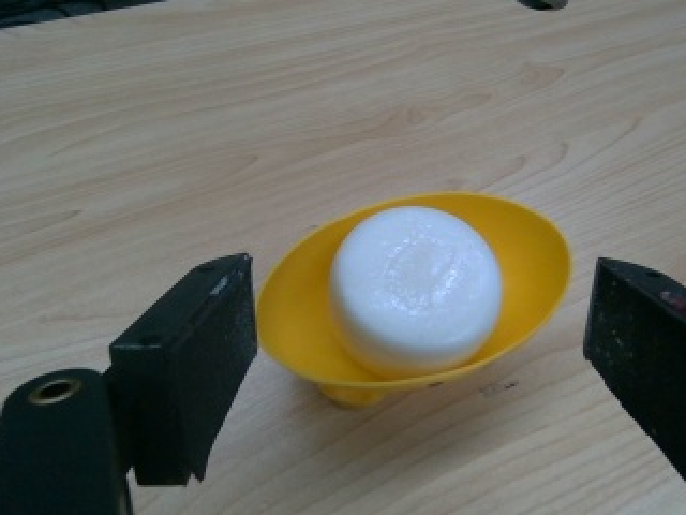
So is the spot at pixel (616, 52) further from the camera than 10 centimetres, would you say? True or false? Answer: true
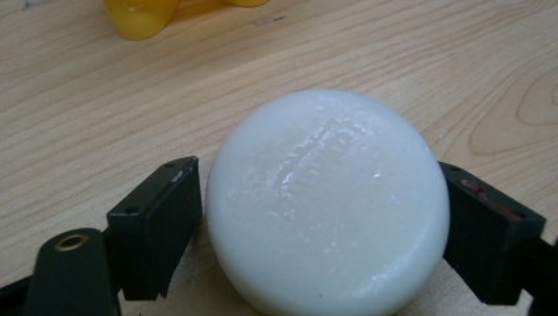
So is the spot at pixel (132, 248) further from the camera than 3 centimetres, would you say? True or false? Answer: true
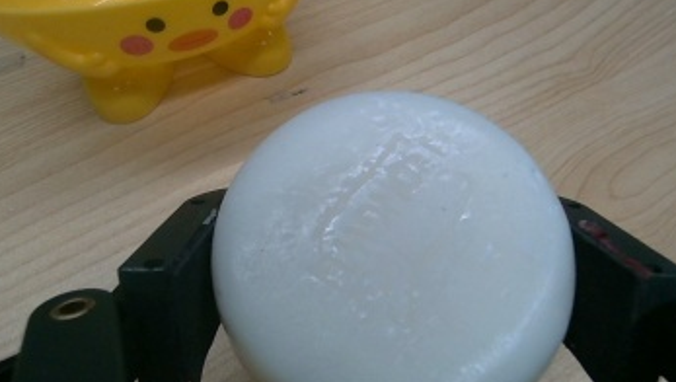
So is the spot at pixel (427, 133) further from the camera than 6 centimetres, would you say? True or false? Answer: true
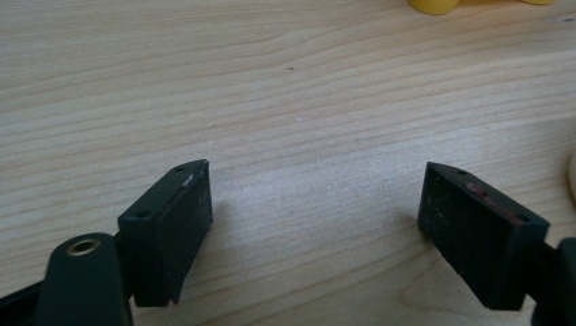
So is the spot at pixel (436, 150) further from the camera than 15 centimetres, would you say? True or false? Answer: false
